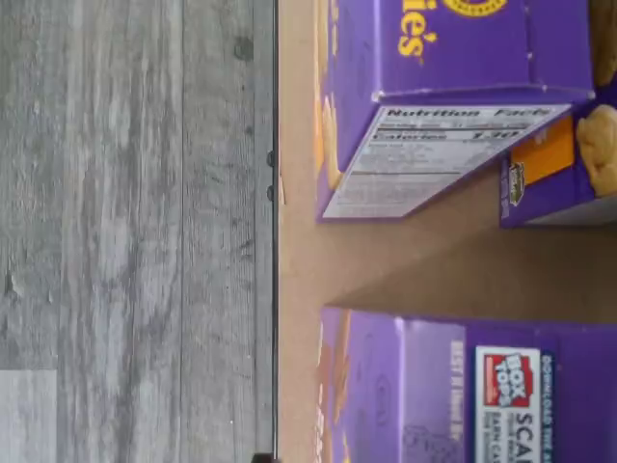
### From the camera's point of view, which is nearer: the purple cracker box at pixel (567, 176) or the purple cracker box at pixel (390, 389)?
The purple cracker box at pixel (390, 389).

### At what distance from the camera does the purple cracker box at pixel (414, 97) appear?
0.120 m.

